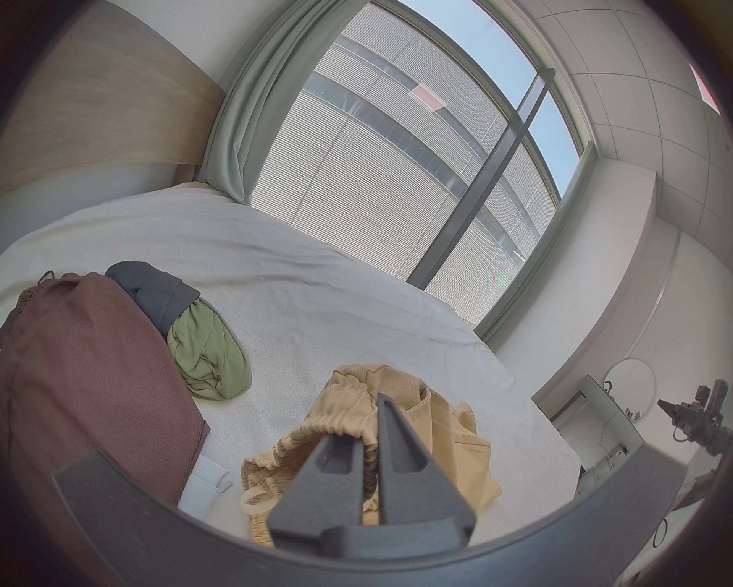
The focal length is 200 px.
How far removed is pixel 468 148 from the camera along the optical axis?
45.32 inches

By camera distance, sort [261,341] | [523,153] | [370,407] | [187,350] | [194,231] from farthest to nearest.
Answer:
1. [523,153]
2. [194,231]
3. [261,341]
4. [187,350]
5. [370,407]

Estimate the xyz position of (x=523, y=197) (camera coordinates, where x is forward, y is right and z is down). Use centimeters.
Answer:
(135.7, 140.3, -85.7)

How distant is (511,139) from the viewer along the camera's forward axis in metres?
1.056

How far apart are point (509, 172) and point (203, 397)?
2.024 meters

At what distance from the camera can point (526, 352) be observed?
1514 millimetres

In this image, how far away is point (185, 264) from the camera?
309mm

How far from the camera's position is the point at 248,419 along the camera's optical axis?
192 millimetres

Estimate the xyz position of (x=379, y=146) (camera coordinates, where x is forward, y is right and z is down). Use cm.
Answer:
(101.6, 8.1, -88.4)

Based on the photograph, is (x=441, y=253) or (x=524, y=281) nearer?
(x=441, y=253)

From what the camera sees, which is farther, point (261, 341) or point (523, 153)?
point (523, 153)

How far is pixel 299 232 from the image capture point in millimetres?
987

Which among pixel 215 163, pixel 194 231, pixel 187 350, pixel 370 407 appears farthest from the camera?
pixel 215 163

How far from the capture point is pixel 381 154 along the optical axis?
1048 millimetres

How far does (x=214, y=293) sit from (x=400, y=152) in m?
1.265

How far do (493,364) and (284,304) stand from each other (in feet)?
3.507

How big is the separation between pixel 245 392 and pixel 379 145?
1315 millimetres

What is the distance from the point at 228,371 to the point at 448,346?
78.0cm

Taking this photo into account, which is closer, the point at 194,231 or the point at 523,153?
the point at 194,231

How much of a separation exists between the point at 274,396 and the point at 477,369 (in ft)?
2.557

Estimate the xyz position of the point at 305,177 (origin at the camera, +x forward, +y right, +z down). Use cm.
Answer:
(99.1, -33.9, -66.0)

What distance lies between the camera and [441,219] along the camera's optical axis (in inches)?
55.16

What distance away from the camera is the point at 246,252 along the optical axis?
0.495 metres
